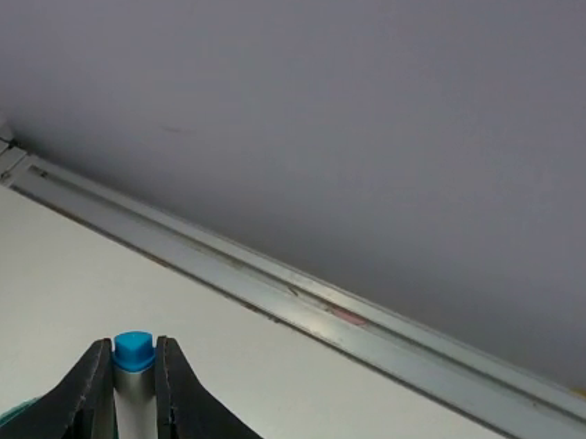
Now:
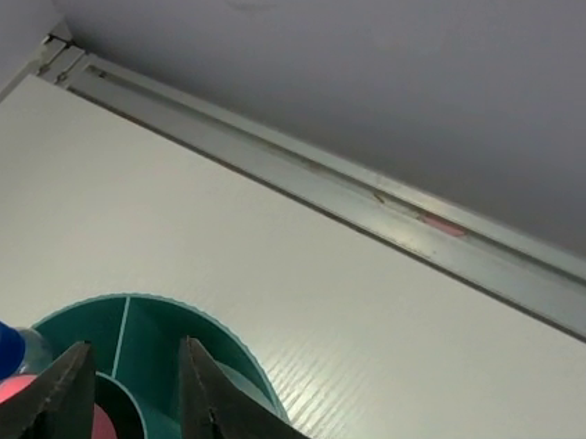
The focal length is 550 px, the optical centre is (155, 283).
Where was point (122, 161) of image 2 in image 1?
[65, 256]
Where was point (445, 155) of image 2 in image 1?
[345, 257]
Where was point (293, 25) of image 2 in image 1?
[215, 147]
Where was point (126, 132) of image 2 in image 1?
[68, 229]
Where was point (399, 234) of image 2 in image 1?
[312, 324]
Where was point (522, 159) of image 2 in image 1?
[404, 263]
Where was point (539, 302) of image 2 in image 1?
[426, 382]
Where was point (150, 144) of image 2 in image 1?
[90, 241]
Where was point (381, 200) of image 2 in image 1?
[295, 293]
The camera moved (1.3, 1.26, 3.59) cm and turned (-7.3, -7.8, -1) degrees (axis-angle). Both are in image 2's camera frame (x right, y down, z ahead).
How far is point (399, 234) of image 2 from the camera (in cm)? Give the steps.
In image 1: (312, 324)
Lens distortion: small
Without the rotation = (312, 324) rotated by (7.3, 7.8, 1) degrees = (396, 258)
Shift in y = 258 − 234 = 24 px
Pixels from centre = 258 − 283 = -25 px
Depth = (focal length × move down − pixels from centre × move ahead) ÷ shift = (550 × 1.26 − (-25) × 3.59) ÷ 24 = (693 − (-89.75)) ÷ 24 = 782.75 ÷ 24 = 32.6 cm
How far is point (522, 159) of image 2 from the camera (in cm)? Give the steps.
In image 1: (404, 263)
Lens distortion: too large to triangulate
Depth ≈ 28.6 cm
